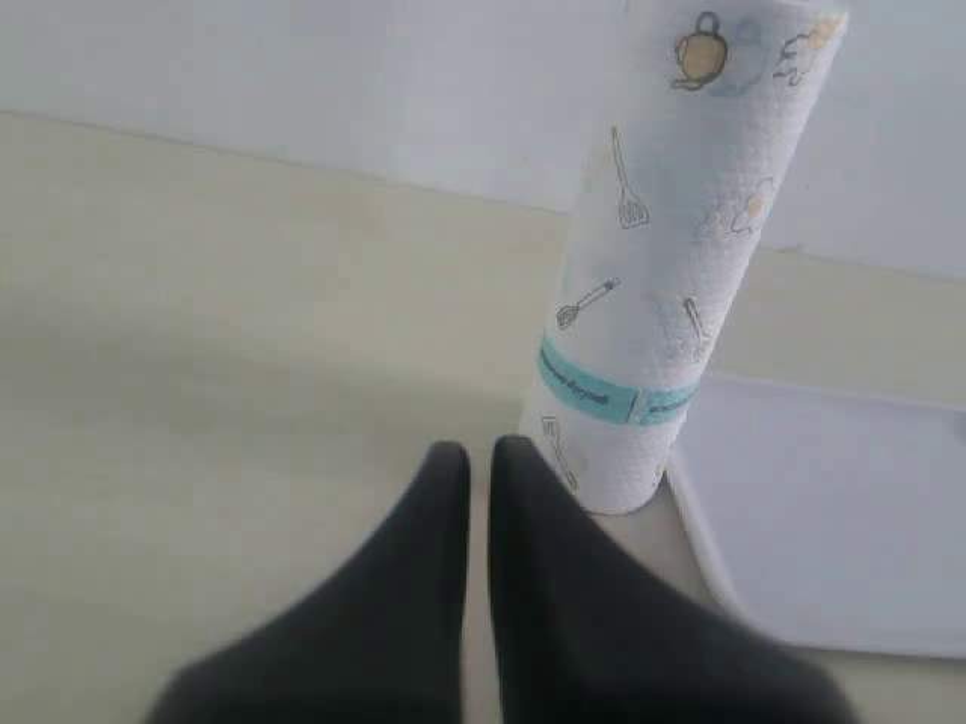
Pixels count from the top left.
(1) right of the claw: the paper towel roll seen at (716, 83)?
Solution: Yes
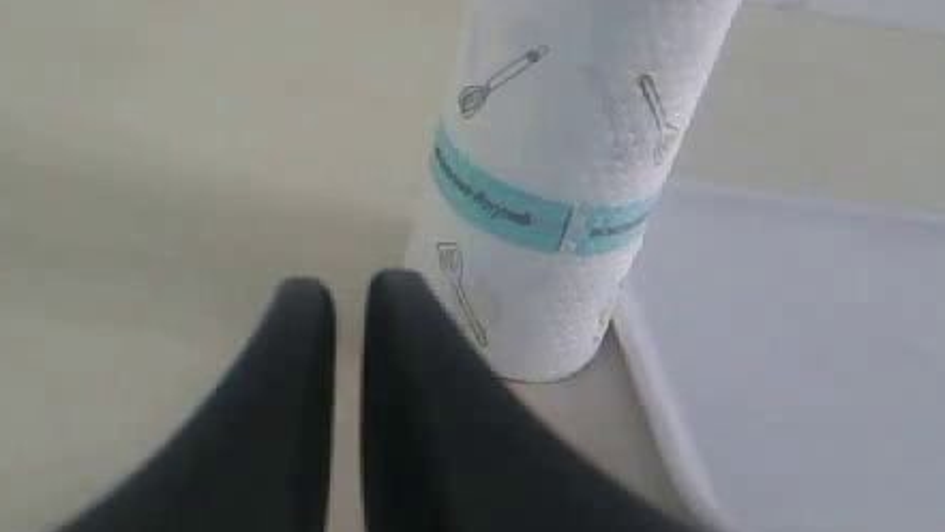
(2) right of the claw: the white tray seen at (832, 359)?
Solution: Yes
